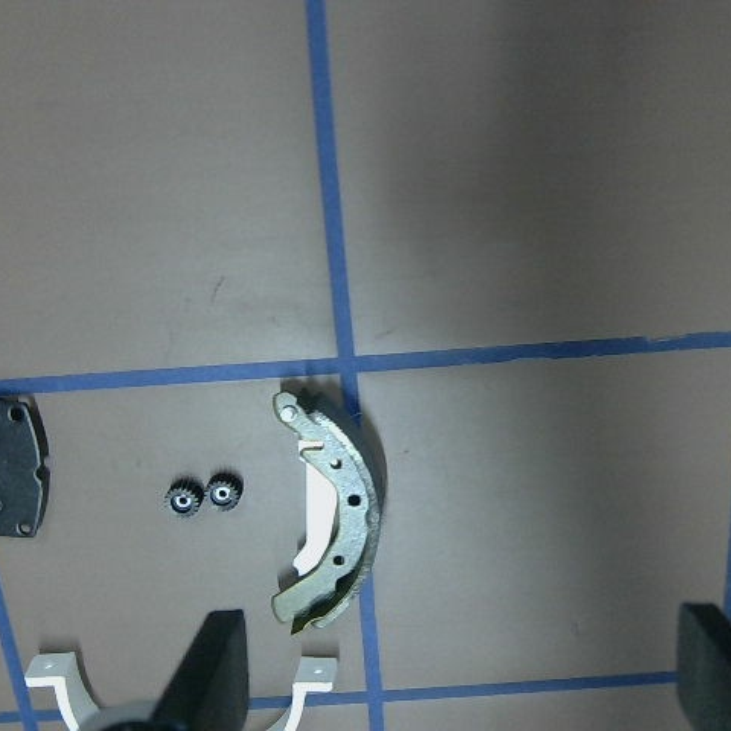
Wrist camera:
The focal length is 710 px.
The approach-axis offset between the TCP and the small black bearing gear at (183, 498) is two hundred ninety-two millimetres.
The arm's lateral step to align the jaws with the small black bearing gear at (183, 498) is one hundred fifty-seven millimetres to the left.
